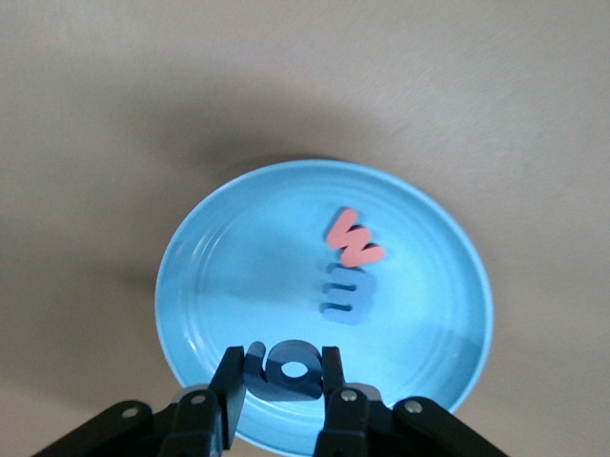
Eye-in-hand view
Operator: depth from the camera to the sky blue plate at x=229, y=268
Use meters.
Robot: approx. 0.230 meters
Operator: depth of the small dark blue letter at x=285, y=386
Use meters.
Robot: approx. 0.143 meters
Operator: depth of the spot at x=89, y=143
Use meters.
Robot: approx. 0.224 meters
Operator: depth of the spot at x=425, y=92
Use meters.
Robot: approx. 0.198 meters
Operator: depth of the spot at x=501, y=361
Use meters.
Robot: approx. 0.236 meters
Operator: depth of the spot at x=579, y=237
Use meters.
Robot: approx. 0.210 meters
